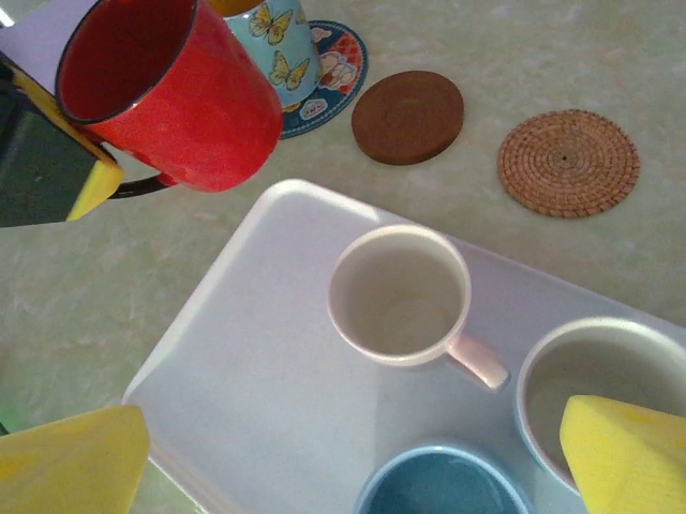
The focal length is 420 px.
the butterfly cup at (x=273, y=44) offset left or right of the jaws - left 2.7 in
wrist-cam end effector alignment to the brown coaster at (x=407, y=117) - right 2.3 in and up 1.0 in
end effector line-up move for the red cup at (x=173, y=96) - left 3.1 in and up 2.4 in
the white cup at (x=399, y=295) lateral side vs the fingertips - right
the butterfly cup at (x=273, y=44) up/down from approach axis (gripper frame) - up 3.6 in
sideways alignment to the woven coaster at (x=568, y=163) - right 7.2 in
